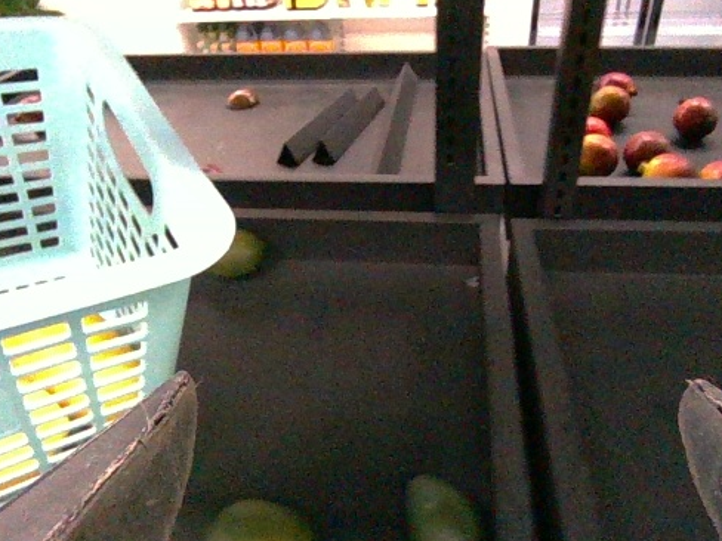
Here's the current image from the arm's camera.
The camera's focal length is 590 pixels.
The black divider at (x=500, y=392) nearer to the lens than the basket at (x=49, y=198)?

no

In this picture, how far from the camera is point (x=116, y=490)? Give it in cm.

7.6 centimeters

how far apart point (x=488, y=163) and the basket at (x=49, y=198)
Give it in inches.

27.0 inches

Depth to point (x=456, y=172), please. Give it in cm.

78.9 centimeters

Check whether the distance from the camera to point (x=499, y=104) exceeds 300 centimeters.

no

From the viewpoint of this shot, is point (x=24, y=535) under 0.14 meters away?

yes

